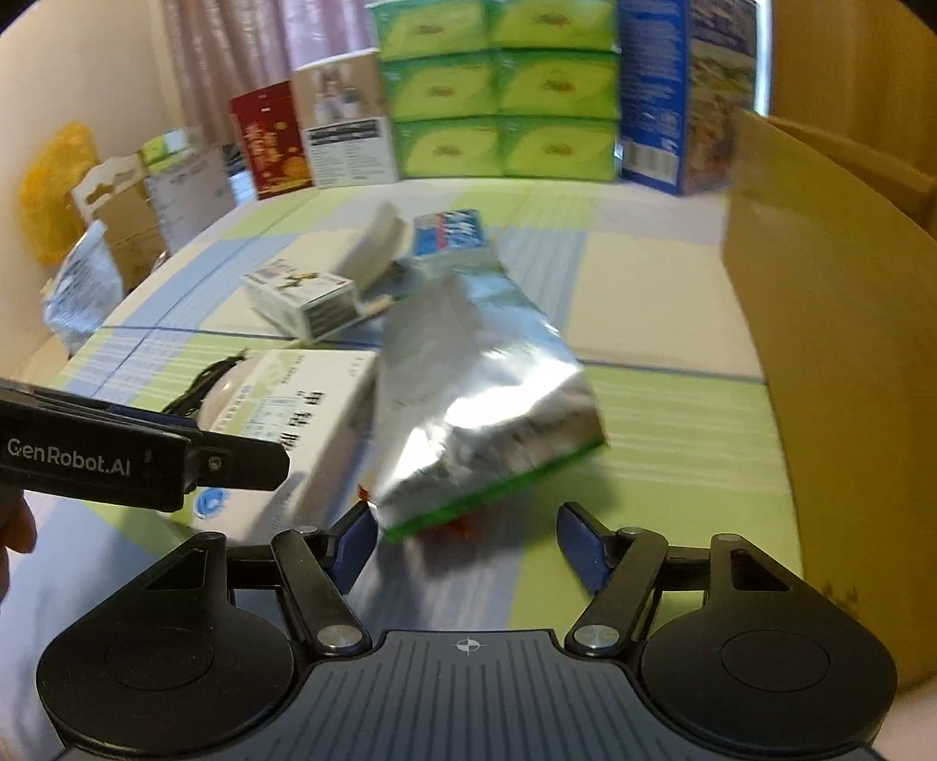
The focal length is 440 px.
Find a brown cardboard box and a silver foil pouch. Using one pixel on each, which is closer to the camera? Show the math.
Brown cardboard box: pixel (831, 270), depth ≈ 12.5 cm
Silver foil pouch: pixel (486, 400), depth ≈ 14.7 cm
Depths: 12.5 < 14.7
Closer: brown cardboard box
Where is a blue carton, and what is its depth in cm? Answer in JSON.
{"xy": [665, 117], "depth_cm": 35.1}
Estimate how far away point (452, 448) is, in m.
0.14
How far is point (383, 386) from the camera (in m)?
0.19
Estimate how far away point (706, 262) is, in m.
0.30
